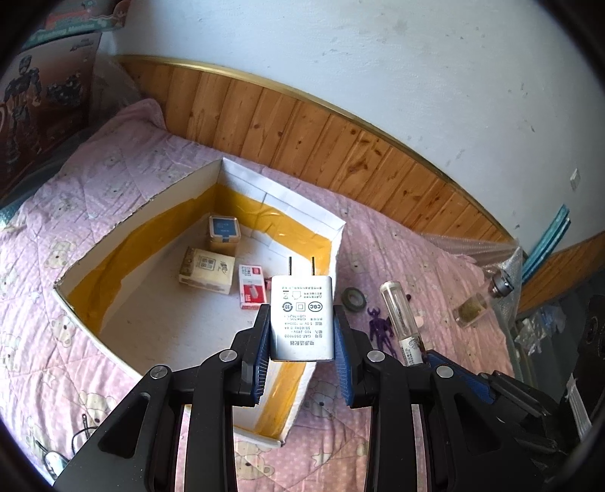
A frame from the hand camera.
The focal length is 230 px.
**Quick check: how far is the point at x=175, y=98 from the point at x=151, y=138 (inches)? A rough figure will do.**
about 5 inches

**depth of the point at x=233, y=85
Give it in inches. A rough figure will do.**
about 18 inches

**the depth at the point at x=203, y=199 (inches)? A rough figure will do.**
about 14 inches

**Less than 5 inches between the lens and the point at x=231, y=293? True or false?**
false

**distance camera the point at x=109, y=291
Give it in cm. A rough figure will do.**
about 20 centimetres

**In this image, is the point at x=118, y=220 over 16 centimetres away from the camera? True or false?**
true

